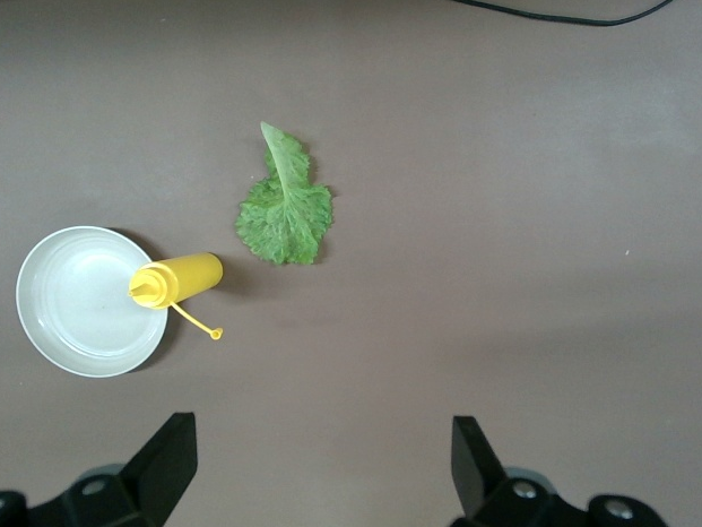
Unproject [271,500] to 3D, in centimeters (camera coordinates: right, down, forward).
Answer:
(-11.1, 33.2, 60.9)

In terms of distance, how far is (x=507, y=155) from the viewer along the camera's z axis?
0.533m

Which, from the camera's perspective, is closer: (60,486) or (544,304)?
(544,304)

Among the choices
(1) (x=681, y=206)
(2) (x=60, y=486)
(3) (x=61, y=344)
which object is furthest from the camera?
(2) (x=60, y=486)

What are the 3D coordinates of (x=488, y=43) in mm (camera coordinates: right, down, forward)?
(164, -262, 517)

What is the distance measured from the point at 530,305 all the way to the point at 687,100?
305 mm

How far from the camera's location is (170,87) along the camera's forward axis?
54.5cm

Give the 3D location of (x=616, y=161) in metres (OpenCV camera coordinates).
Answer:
(0.324, -0.125, 0.526)

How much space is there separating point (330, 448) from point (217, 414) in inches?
6.35

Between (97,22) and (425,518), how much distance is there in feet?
2.542

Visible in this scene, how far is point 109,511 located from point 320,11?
55.7cm

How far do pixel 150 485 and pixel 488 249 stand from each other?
1.617 feet

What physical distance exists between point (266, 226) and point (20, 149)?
1.103 ft

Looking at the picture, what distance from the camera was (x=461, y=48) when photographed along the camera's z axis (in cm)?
52.0

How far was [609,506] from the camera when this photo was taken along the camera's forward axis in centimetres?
9.5

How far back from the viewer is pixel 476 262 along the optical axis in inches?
21.68

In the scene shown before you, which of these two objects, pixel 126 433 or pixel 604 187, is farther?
pixel 126 433

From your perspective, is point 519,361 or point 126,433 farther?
point 126,433

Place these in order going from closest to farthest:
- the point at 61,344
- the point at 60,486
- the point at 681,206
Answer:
the point at 681,206
the point at 61,344
the point at 60,486

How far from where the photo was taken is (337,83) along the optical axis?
0.533m

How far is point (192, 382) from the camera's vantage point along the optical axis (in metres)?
0.592

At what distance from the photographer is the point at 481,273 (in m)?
0.552

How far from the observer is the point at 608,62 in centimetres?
51.3
